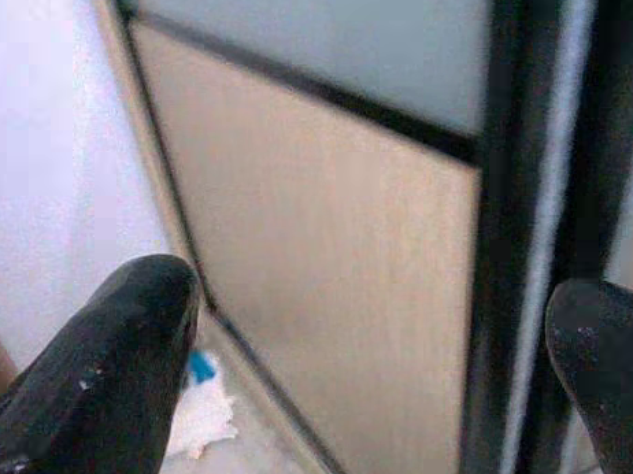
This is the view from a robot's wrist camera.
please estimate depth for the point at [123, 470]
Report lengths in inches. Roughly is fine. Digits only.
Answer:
3
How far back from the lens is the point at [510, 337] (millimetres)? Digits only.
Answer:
341
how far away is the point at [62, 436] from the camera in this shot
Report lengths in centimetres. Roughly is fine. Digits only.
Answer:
6
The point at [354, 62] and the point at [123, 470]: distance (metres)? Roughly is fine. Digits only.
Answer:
0.36
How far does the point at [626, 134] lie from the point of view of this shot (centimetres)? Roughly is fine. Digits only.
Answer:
25
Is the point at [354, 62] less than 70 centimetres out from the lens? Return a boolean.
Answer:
true
